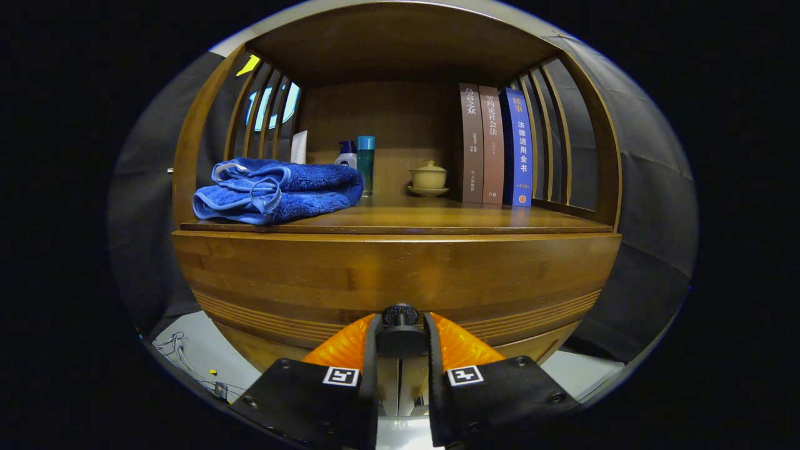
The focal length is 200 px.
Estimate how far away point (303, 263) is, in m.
0.128
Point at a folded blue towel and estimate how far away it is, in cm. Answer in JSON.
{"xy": [278, 191], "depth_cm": 12.5}
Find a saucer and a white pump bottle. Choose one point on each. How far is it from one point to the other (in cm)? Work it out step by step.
Saucer: at (429, 192), depth: about 38.6 cm
White pump bottle: at (345, 154), depth: about 39.2 cm
Gap in the image plane: about 19.9 cm
Depth gap = 39.2 - 38.6 = 0.6 cm
Total distance = sqrt(gap in the image plane^2 + depth gap^2) = sqrt(19.9^2 + 0.6^2) = 19.9 cm
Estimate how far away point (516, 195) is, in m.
0.308
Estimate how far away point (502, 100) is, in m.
0.271
